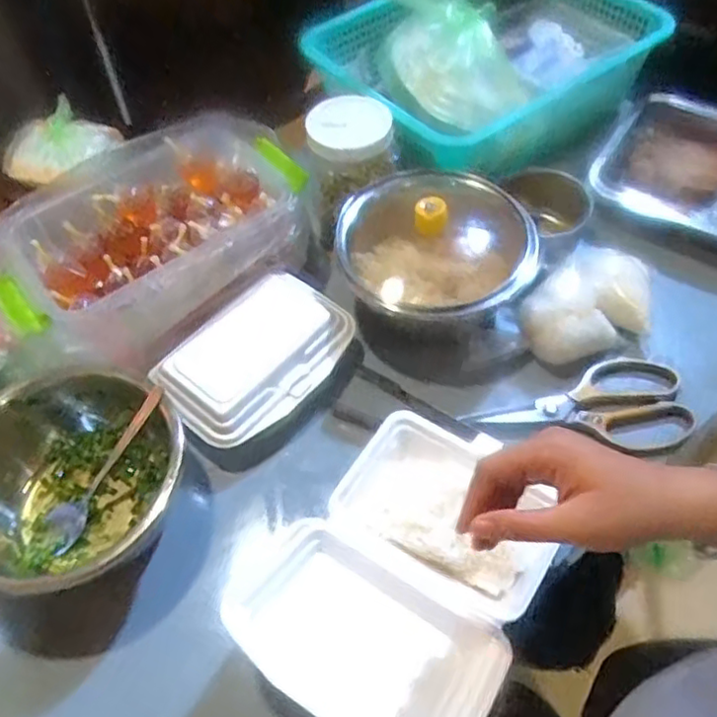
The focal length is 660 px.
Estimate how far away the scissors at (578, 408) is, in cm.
63.4
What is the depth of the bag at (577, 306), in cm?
67.1
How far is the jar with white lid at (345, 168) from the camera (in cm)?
73.6
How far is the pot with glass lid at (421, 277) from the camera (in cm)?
66.0
